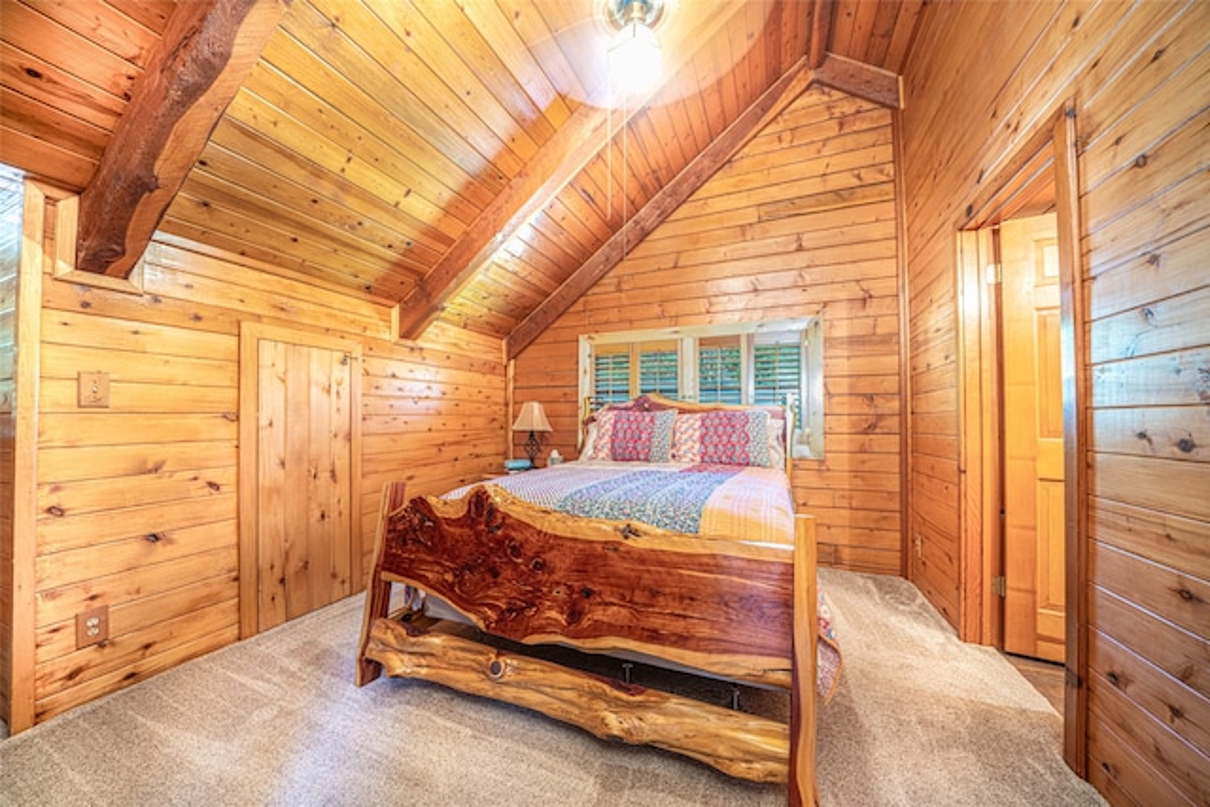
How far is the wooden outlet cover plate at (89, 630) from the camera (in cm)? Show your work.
Edge pixels: (92, 608), (91, 645)
Real span ≈ 14.2 cm
Span in the image = sqrt((92 - 91)^2 + (645 - 608)^2) = 37 px
Focal length ≈ 430 px
Distance = focal length * real span / span in the image = 430 * 14.2 / 37 = 165.0 cm
